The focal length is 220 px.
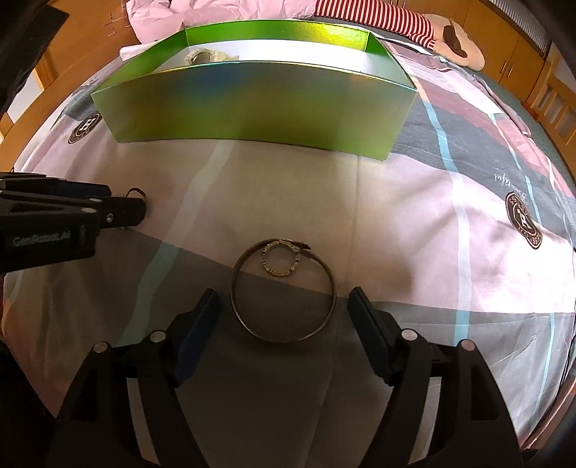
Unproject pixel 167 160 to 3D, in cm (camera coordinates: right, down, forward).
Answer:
(-10.0, -6.3, 16.3)

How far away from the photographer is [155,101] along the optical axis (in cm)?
13.3

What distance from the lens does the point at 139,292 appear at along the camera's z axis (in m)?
0.116

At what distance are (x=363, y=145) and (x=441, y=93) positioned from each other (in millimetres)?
302

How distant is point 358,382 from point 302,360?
0.115 ft

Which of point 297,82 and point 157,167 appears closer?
point 297,82

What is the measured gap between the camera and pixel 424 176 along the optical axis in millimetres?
162

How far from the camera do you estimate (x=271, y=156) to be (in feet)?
0.536

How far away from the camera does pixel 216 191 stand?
0.487 feet

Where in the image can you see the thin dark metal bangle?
[284,292]

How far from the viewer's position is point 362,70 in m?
0.237

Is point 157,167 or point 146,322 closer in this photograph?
point 146,322

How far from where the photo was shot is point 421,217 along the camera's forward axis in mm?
143

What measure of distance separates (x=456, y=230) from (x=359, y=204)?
88 millimetres

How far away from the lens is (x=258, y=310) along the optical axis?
0.380 feet

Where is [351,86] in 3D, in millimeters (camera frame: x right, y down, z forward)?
(42, -93, 112)

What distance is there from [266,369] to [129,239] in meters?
0.126

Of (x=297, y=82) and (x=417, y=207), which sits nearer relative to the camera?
(x=297, y=82)
